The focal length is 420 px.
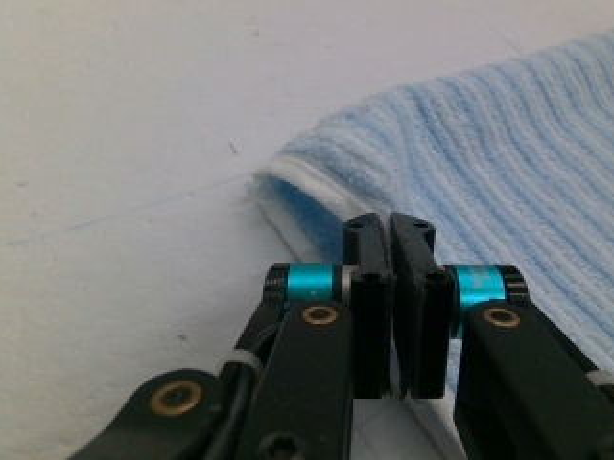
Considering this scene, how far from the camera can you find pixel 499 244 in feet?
0.428

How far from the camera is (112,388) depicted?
0.093 metres

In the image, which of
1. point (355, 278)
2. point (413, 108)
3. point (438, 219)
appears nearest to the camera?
point (355, 278)

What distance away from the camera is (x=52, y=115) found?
133 millimetres

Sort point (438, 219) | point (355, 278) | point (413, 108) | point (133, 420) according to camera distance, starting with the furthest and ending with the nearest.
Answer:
1. point (413, 108)
2. point (438, 219)
3. point (355, 278)
4. point (133, 420)

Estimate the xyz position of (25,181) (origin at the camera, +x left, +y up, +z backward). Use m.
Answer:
(0.075, 0.013, -0.118)

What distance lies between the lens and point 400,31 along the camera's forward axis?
0.210 meters

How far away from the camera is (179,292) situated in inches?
4.26

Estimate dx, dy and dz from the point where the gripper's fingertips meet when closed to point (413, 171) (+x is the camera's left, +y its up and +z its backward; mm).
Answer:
(-17, 27, -32)

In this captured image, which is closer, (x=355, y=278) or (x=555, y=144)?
(x=355, y=278)

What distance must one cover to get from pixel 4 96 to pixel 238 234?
84 mm

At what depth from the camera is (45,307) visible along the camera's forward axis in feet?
0.327

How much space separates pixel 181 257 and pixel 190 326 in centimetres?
2.0

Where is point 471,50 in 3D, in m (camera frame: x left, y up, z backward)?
(-0.088, 0.096, -0.215)

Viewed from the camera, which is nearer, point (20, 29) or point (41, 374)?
point (41, 374)

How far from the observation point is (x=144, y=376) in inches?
3.75

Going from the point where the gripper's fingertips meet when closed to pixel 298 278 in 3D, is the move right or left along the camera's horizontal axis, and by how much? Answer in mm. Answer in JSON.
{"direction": "left", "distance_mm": 22}

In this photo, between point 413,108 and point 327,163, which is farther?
point 413,108

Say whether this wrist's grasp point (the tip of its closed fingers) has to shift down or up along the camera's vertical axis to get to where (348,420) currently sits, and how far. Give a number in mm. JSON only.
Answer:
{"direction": "down", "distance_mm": 18}

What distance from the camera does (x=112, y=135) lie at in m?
0.133

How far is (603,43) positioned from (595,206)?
107 mm

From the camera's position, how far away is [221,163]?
5.33 inches

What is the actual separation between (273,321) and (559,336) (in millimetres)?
50

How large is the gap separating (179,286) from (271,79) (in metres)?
0.094

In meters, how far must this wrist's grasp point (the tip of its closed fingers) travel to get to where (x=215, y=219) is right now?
0.049

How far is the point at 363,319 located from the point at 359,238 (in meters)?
0.019

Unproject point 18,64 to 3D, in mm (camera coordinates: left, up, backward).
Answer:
(93, 54, -142)
